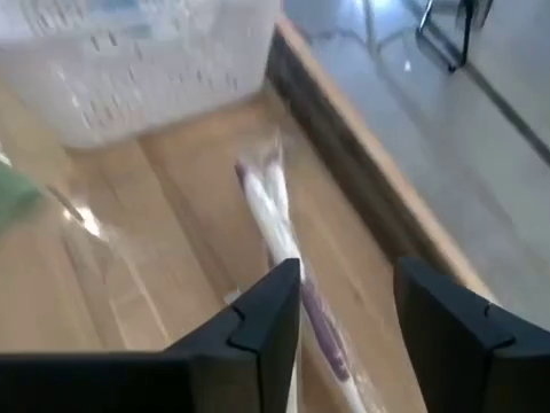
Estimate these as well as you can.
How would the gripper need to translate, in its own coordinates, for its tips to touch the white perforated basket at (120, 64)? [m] left: 0.097 meters, then up: 0.057 meters, then forward: 0.076 meters
